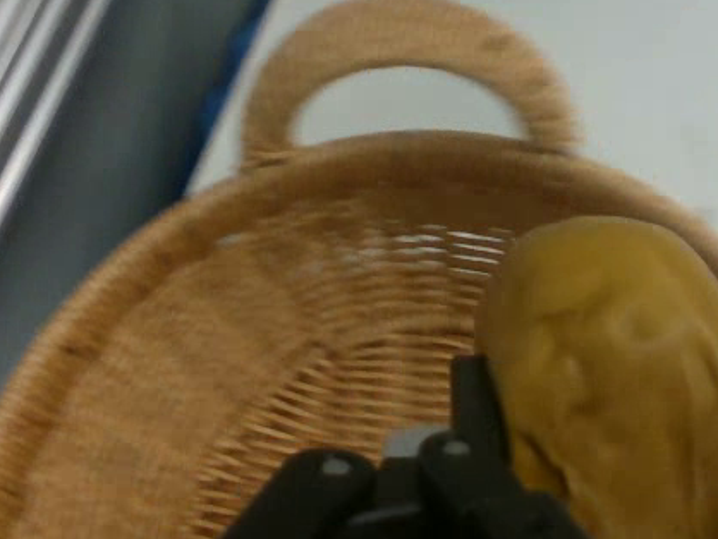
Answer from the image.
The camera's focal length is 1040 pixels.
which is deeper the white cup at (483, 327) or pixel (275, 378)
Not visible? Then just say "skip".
skip
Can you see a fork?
No
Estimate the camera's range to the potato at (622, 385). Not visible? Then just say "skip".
About 150 millimetres
